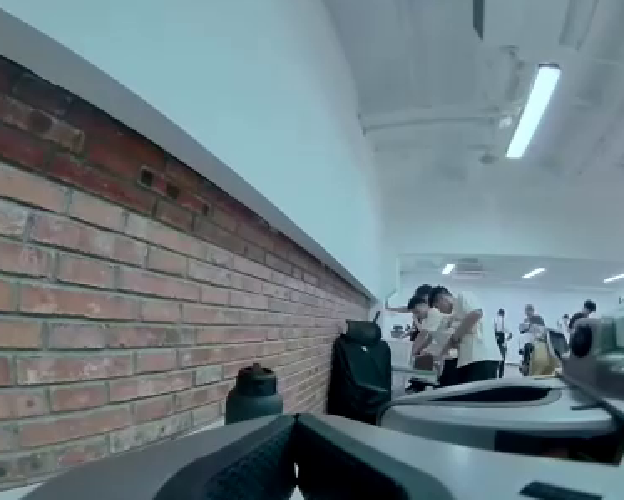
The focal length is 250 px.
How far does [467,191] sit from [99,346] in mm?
4160

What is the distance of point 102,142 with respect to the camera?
0.396 meters

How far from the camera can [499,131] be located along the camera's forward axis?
2.192 meters

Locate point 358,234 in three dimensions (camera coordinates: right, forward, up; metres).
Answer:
(0.347, 1.885, 0.116)

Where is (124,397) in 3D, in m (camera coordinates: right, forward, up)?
(-0.388, 0.381, -0.289)

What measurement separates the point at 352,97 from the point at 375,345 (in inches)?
77.18

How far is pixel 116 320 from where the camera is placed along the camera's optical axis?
40.1 centimetres

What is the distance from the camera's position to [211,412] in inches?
23.76

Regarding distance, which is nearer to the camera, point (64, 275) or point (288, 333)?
point (64, 275)

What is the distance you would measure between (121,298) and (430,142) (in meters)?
3.224

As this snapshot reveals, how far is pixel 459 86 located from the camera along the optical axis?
207.7cm

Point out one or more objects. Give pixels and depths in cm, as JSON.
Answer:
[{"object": "black bottle", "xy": [251, 393], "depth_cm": 47.9}]

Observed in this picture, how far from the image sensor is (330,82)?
4.520ft

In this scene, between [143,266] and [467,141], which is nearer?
[143,266]

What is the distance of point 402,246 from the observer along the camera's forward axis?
357.6 centimetres

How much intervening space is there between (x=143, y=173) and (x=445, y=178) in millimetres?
3902

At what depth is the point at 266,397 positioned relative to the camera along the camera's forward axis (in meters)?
0.486

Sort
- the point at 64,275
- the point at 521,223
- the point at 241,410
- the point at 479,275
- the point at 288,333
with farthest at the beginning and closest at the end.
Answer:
the point at 479,275 > the point at 521,223 > the point at 288,333 > the point at 241,410 > the point at 64,275
